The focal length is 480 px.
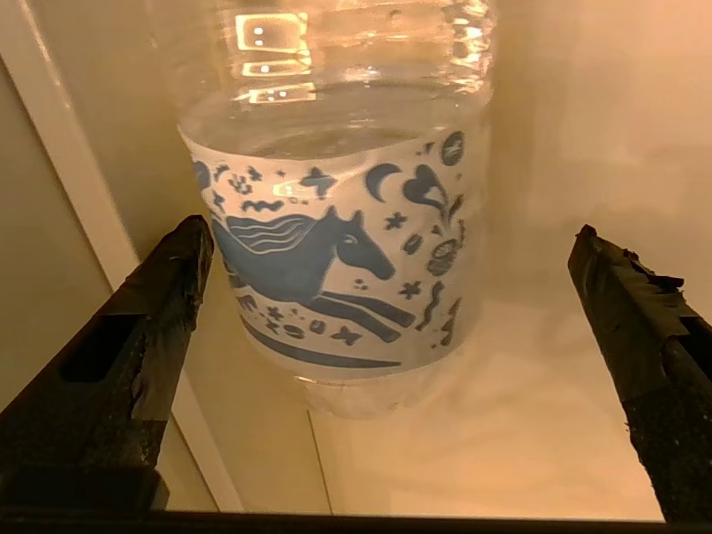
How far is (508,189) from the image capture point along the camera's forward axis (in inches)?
5.97

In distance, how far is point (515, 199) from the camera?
0.502ft

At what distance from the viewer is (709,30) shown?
117mm

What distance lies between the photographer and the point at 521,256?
165mm

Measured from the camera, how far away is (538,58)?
0.419 ft

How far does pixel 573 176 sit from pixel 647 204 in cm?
2.4

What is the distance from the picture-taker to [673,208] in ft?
0.478

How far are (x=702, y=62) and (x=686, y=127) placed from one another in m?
0.017

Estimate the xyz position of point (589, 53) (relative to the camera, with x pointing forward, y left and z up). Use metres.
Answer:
(0.125, -0.061, 0.056)

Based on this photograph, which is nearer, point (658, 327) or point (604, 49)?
point (658, 327)

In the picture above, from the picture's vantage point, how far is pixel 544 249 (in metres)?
0.162

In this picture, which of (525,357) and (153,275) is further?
(525,357)

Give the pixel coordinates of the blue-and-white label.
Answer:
(332, 260)

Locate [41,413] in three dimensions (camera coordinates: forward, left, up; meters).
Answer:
(0.065, 0.043, -0.020)

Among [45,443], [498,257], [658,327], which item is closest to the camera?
[45,443]

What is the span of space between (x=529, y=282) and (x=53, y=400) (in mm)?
148

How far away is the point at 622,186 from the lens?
144 mm

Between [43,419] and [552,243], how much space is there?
0.147m
